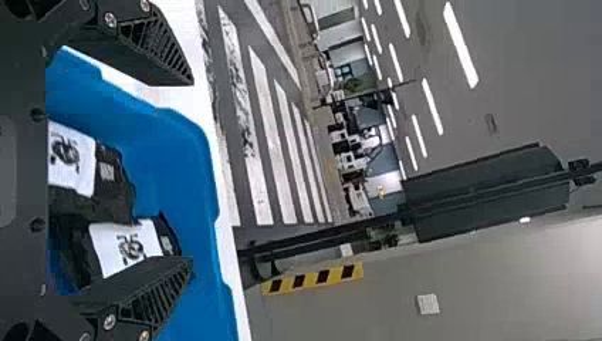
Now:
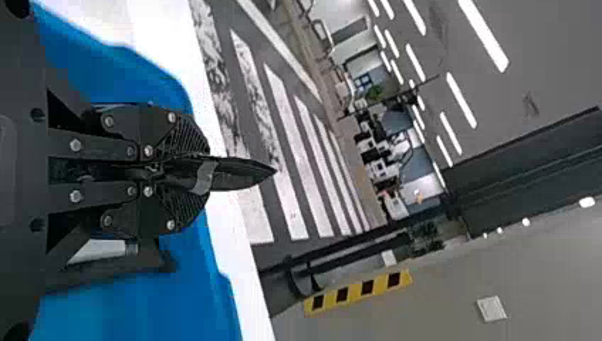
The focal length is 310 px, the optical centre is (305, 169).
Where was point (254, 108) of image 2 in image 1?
[234, 91]
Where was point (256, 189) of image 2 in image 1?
[228, 173]
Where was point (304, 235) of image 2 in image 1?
[269, 221]
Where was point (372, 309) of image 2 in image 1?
[325, 296]
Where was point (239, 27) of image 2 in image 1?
[227, 5]
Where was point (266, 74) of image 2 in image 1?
[249, 56]
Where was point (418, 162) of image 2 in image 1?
[385, 158]
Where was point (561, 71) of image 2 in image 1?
[521, 98]
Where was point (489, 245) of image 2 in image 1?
[433, 249]
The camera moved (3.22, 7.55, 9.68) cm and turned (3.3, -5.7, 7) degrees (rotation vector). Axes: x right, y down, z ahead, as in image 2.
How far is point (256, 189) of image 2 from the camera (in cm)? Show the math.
In image 1: (228, 173)
Lens distortion: small
Corrected for the turn = (228, 173) rotated by (-3.3, 5.7, -7) degrees = (262, 198)
Parallax in y = 198 − 189 = 9 px, too small to triangulate
Estimated depth ≈ 228.6 cm
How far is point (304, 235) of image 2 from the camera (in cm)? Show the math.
In image 1: (269, 221)
Lens distortion: small
Corrected for the turn = (269, 221) rotated by (-3.3, 5.7, -7) degrees = (307, 241)
Parallax in y = 241 − 235 = 6 px, too small to triangulate
Estimated depth ≈ 280.6 cm
